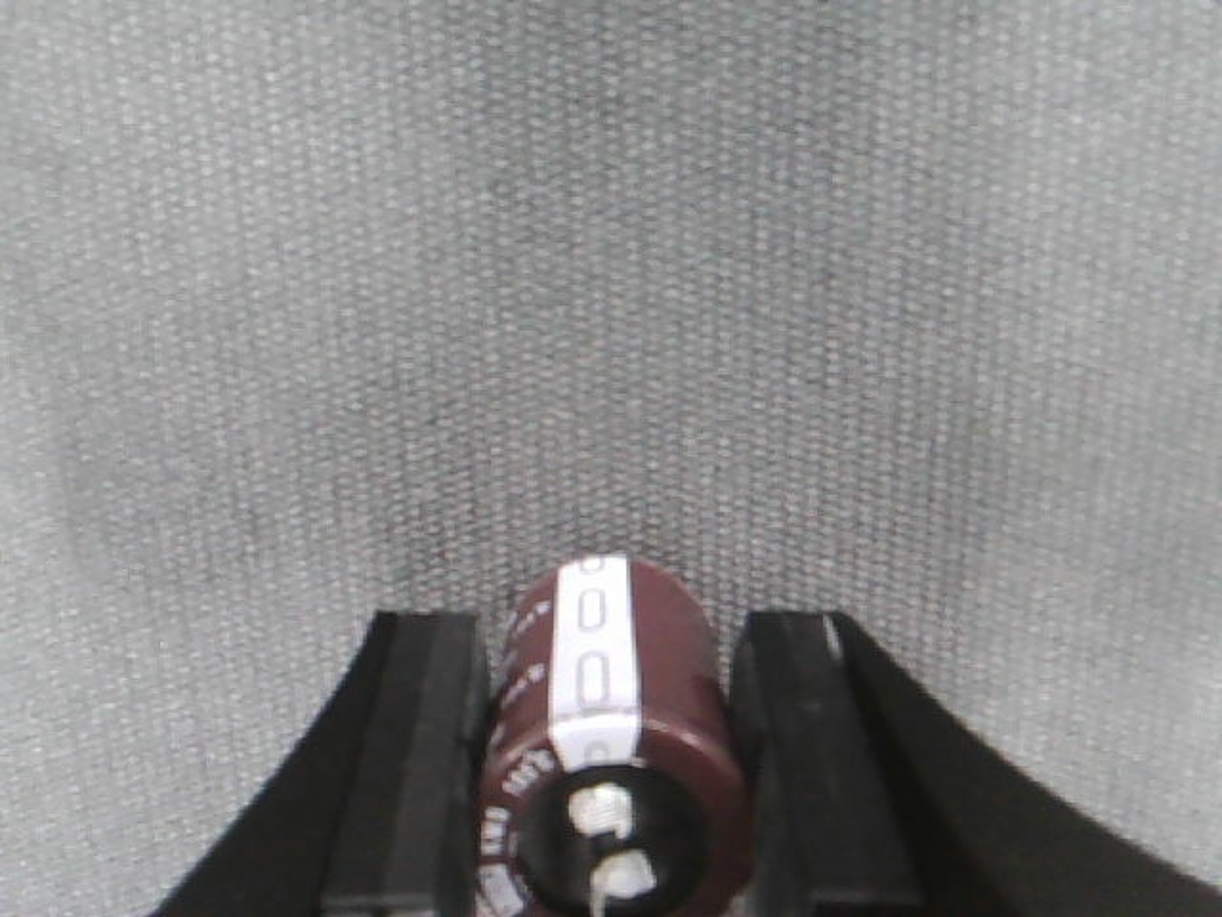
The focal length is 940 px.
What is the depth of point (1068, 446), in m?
0.121
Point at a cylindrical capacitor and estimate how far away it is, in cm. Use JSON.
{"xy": [613, 791], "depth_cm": 8.8}
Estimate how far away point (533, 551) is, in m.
0.128
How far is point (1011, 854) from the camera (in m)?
0.065
